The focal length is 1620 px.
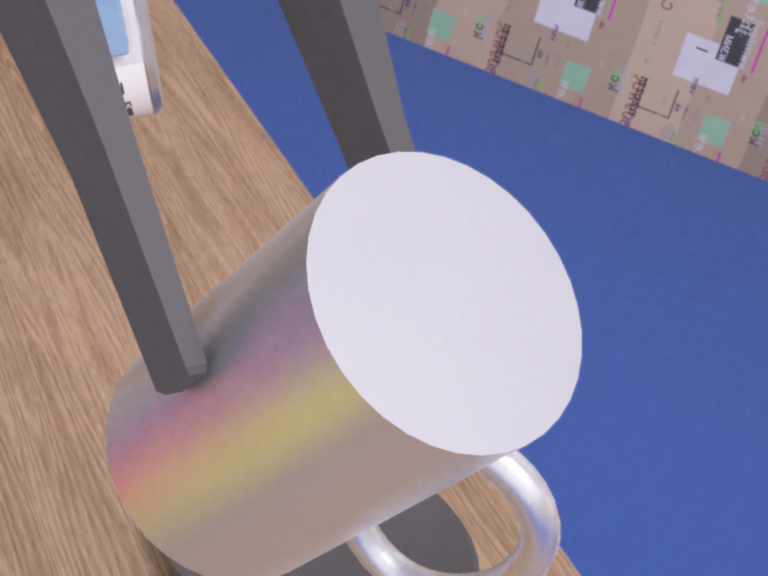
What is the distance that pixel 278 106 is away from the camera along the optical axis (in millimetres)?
3311

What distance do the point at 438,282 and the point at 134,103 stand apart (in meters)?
0.49

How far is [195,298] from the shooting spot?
42.52 inches

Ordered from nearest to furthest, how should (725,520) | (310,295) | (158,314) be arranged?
(310,295)
(158,314)
(725,520)

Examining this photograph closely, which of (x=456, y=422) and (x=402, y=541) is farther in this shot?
(x=402, y=541)

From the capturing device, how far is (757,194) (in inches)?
139.59

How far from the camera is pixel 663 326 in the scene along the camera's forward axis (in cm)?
290.4

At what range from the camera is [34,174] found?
3.844 ft

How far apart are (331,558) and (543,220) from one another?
232.6 cm

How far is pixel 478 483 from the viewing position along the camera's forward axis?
3.211 feet

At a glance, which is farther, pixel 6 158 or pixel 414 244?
pixel 6 158

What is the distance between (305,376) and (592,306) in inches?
101.56

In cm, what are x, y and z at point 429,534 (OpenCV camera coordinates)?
(2.5, 13.7, 89.8)

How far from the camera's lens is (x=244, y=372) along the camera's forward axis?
14.57 inches

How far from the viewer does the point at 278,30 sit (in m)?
3.67

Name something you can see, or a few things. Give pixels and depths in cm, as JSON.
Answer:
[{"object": "mug", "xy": [359, 380], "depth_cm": 34.4}]

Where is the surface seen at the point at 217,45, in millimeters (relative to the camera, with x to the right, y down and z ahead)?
(-362, -526, 3510)

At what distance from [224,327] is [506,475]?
0.07 meters
